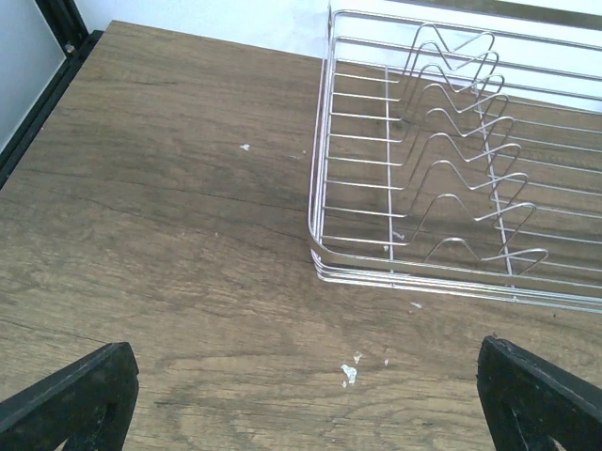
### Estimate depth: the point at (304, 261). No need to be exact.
Depth: 342 millimetres.

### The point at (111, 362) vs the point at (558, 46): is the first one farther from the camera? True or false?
false

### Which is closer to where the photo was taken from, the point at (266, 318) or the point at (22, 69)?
That's the point at (266, 318).

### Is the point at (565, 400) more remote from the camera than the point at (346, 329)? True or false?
false

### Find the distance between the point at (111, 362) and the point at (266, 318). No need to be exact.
Approximately 237 millimetres.

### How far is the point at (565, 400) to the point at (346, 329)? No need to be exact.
~260 millimetres

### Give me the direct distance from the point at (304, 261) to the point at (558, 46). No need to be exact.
Estimated: 378 millimetres.

